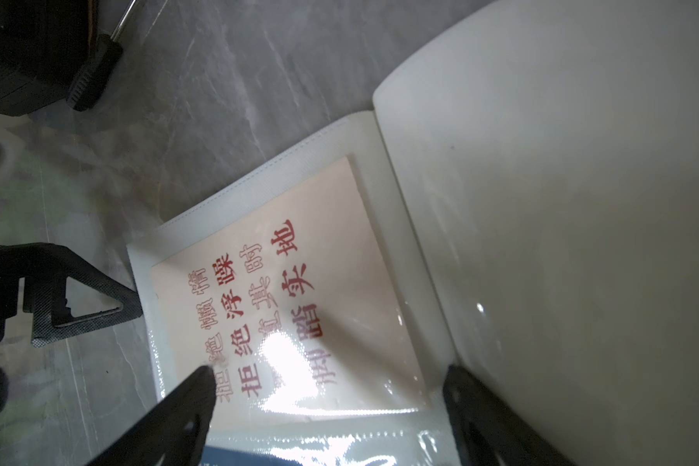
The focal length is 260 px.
Is the screwdriver still farther away than 10cm along the line the tool tip is pointing?
1) Yes 2) No
1
how much to nudge the hand left or right for the screwdriver
1) 15.9cm to the right 2) 15.9cm to the left
2
To aim the TCP right at the screwdriver, is that up or down in the image?
1) down 2) up
2
